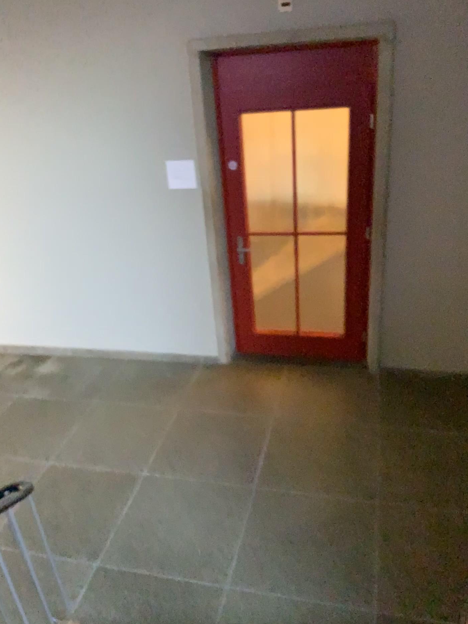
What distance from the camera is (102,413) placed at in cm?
415

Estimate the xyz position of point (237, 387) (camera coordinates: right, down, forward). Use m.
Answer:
(0.03, 0.60, 4.31)

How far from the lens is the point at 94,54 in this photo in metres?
3.67

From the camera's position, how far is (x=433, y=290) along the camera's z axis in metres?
3.85

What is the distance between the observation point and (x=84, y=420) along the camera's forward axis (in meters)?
4.07

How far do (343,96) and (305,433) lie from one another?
2282 mm

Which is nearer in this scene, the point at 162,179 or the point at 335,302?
the point at 162,179

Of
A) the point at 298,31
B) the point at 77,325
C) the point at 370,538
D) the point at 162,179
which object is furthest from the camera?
the point at 77,325

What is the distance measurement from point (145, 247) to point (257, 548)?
7.80ft

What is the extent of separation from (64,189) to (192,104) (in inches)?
49.3

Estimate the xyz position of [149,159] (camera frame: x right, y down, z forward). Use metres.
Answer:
(-0.61, -1.11, 3.93)

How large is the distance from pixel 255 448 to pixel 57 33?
3.12 meters

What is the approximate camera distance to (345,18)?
10.6 ft

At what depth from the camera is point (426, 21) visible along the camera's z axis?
10.3 feet

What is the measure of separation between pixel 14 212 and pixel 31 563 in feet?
9.20

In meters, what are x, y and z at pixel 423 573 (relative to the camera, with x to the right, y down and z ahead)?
(0.94, 1.29, 2.70)

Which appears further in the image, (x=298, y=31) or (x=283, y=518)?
(x=298, y=31)

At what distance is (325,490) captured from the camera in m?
3.27

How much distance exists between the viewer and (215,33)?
3446 millimetres

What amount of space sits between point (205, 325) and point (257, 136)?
1555mm

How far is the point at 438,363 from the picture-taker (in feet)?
13.3

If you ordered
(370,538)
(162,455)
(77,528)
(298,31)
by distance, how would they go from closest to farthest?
(370,538) < (77,528) < (298,31) < (162,455)

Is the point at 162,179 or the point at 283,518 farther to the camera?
the point at 162,179
